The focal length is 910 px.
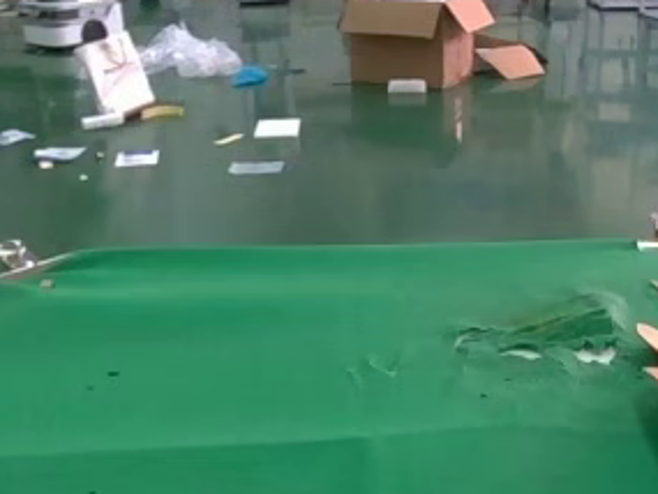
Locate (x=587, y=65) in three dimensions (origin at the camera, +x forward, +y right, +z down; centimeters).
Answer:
(433.0, 123.9, -86.3)

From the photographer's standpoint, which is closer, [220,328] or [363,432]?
[363,432]

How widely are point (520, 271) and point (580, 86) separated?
11.580 ft

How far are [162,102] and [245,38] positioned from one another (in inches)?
43.88

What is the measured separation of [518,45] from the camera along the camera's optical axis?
449.6cm

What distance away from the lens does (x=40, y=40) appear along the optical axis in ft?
16.192

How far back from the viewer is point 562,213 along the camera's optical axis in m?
2.811

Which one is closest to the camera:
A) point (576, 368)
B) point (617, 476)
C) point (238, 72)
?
point (617, 476)

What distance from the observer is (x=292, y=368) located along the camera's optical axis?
590 mm

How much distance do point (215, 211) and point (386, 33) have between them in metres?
1.478

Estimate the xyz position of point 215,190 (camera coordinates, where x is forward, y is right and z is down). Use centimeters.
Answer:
(311.8, -37.8, -18.7)

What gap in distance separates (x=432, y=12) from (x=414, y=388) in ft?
11.860

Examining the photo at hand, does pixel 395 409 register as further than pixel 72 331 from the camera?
No

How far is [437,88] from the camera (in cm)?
402.4

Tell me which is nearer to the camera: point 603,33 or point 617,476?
point 617,476

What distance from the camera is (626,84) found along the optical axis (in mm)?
4038

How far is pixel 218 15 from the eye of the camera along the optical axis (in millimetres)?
5488

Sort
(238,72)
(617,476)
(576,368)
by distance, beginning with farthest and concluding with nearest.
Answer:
(238,72)
(576,368)
(617,476)

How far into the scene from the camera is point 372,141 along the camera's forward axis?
3.493m

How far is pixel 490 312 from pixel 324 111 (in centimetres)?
326.0

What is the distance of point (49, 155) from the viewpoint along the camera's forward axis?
3481 mm

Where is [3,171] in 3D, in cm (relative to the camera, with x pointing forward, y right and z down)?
(330.3, -114.9, -26.2)

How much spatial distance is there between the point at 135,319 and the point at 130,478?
200 mm
